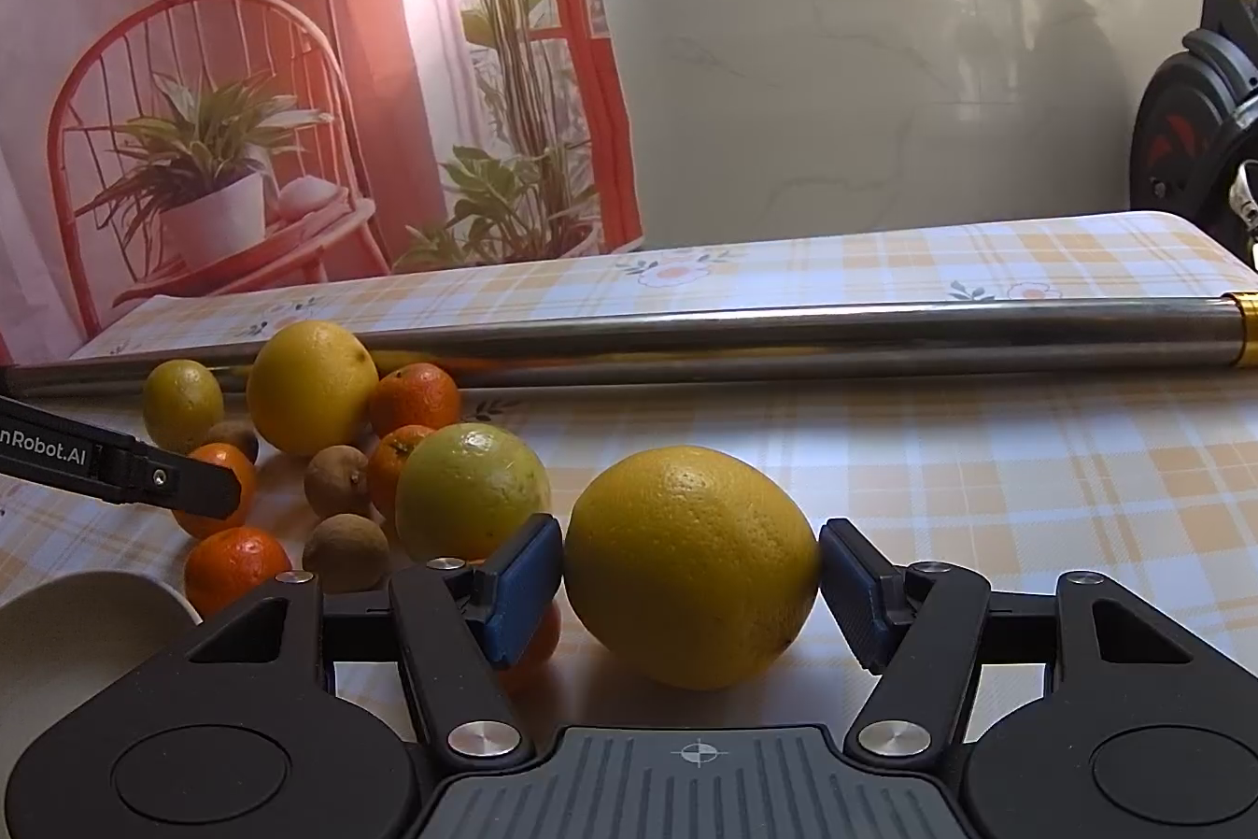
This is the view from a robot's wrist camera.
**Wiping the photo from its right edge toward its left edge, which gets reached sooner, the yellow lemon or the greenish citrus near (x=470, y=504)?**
the yellow lemon

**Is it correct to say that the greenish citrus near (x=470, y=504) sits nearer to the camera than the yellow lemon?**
no

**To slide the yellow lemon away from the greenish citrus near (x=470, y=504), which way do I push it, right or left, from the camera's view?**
right

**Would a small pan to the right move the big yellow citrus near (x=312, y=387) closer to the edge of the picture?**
yes

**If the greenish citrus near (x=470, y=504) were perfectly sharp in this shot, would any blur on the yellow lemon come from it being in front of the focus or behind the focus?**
in front of the focus

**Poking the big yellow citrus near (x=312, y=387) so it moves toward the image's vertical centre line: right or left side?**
left

